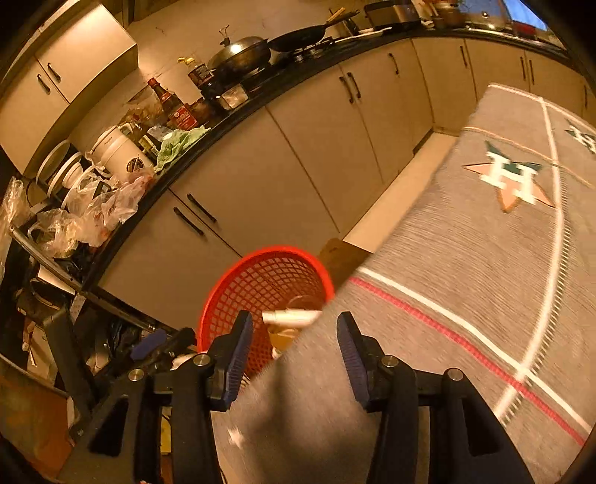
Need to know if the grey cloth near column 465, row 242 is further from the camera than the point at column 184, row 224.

no

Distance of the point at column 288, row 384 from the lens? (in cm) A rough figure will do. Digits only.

14

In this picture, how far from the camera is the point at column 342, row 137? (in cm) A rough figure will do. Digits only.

81

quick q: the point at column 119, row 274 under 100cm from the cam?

yes

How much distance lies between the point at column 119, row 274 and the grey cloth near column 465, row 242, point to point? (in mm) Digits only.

780

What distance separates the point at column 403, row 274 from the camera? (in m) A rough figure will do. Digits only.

0.15

